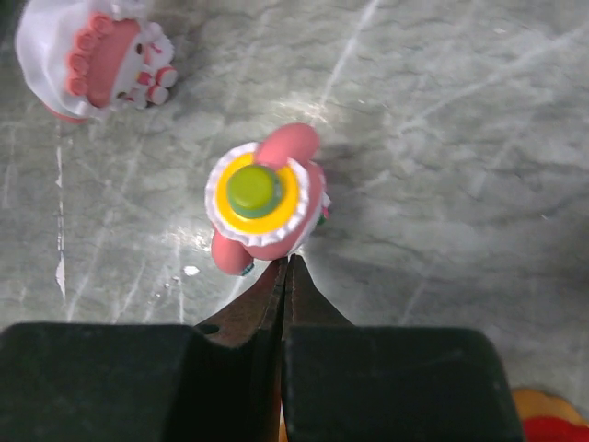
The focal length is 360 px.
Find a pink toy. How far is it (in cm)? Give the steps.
Position in the image: (267, 200)
Opposite edges: (212, 223), (323, 174)
Apparent span = sqrt((323 - 212)^2 + (223 - 174)^2) = 121 px
True span: about 4.4 cm
Distance from the camera = focal length * true span / apparent span = 360 * 4.4 / 121 = 13.1 cm
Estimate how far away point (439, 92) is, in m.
0.144
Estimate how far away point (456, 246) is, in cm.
15.1
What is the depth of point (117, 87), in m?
0.139
